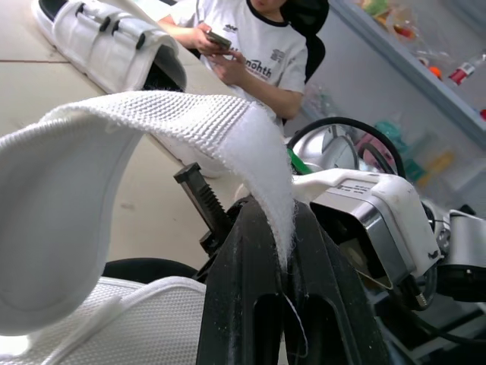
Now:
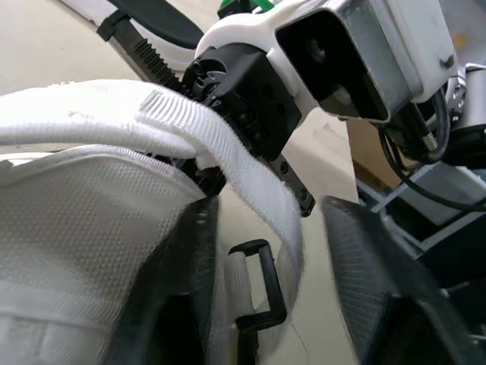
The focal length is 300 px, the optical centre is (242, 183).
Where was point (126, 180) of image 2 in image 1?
[189, 310]
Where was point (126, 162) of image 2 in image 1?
[192, 295]
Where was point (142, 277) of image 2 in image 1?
on the gripper
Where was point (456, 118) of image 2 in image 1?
[442, 256]
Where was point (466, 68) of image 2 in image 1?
[450, 214]
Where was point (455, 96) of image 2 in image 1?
[441, 237]
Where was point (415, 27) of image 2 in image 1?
[412, 233]
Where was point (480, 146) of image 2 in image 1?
[465, 283]
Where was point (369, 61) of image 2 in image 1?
[380, 251]
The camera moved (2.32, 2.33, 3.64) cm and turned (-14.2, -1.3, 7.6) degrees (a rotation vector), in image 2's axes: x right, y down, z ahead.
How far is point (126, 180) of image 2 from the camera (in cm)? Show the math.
In image 1: (189, 310)
Lens distortion: small
With the camera's turn undone = (189, 310) rotated by (14.2, 1.3, -7.6) degrees = (211, 234)
Disparity in x = 211 - 126 = 85 px
Pixels from centre = 211 - 242 = -31 px
Depth = (focal length * move right - pixels from centre * move ahead) / disparity = (300 * 2.32 - (-31) * 3.64) / 85 = (696 - (-112.84)) / 85 = 808.84 / 85 = 9.5 cm
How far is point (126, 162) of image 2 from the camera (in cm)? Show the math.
In image 1: (192, 295)
Lens distortion: small
With the camera's turn undone = (192, 295) rotated by (14.2, 1.3, -7.6) degrees = (211, 221)
Disparity in x = 211 - 126 = 85 px
Pixels from centre = 211 - 242 = -31 px
Depth = (focal length * move right - pixels from centre * move ahead) / disparity = (300 * 2.32 - (-31) * 3.64) / 85 = (696 - (-112.84)) / 85 = 808.84 / 85 = 9.5 cm
